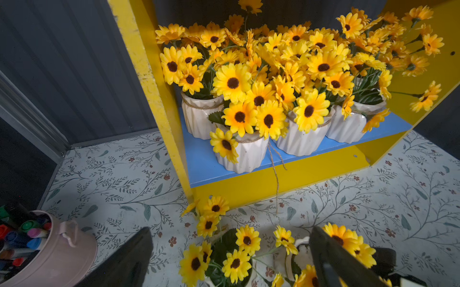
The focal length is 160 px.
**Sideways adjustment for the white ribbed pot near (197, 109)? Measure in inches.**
left by 2.2in

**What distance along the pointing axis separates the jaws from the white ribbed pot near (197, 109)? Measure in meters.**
0.203m

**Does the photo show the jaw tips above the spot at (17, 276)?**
yes

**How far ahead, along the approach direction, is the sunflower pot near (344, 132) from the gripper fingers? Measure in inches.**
8.3in

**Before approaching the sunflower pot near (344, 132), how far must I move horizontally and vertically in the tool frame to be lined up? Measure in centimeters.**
right by 21.1cm; down by 2.9cm

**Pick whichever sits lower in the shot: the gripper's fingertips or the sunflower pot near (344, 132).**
the gripper's fingertips

